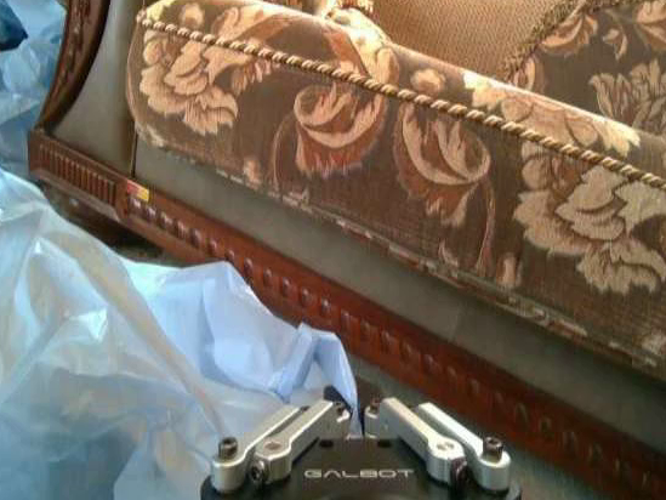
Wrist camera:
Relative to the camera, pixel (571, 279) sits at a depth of 51.4 centimeters.
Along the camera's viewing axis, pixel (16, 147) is 96.2 centimeters out.
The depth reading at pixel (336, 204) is 59.2 centimeters.
